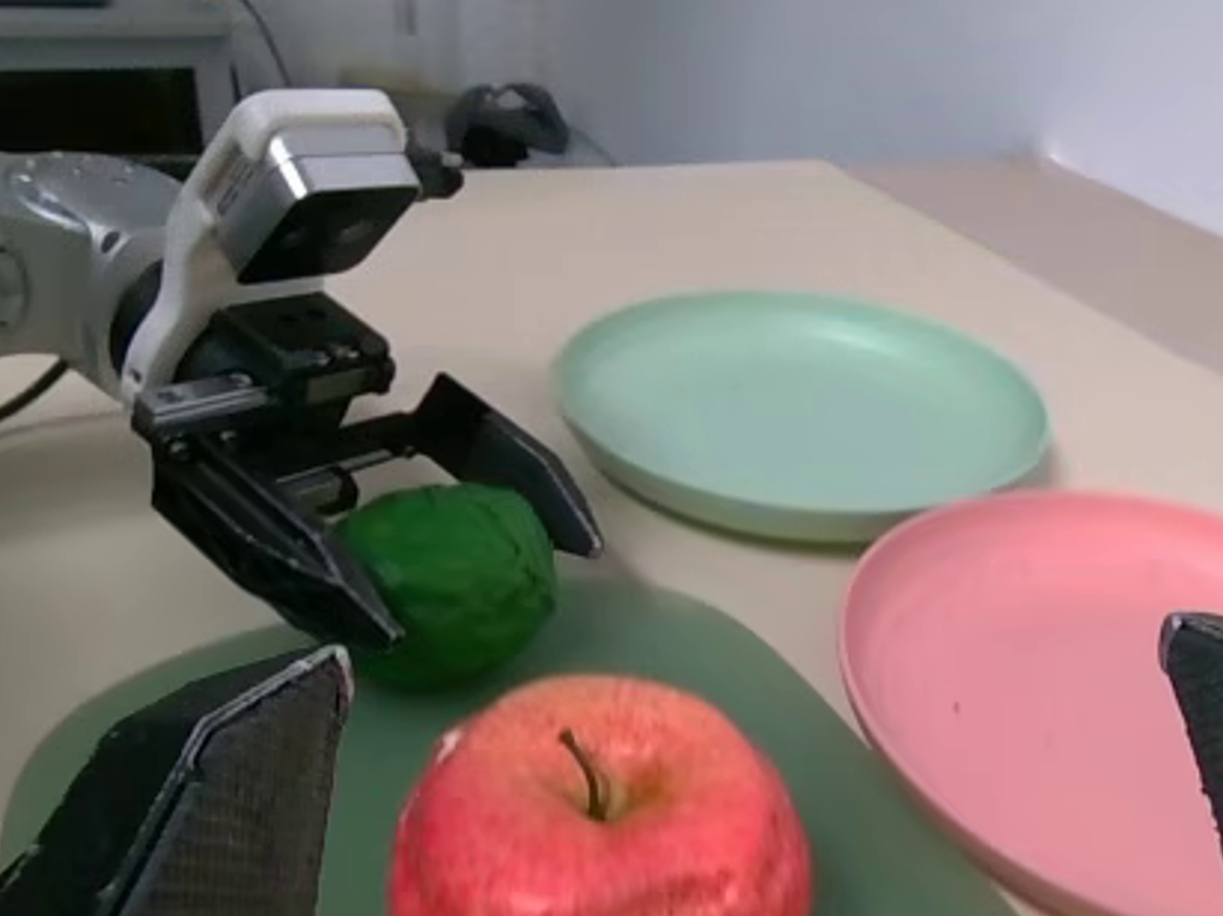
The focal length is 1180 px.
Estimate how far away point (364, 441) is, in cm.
33.8
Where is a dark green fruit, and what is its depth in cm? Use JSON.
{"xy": [456, 554], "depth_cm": 29.4}
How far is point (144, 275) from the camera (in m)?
0.322
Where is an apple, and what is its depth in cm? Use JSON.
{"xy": [602, 852], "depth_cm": 19.7}
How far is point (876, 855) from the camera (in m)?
0.288
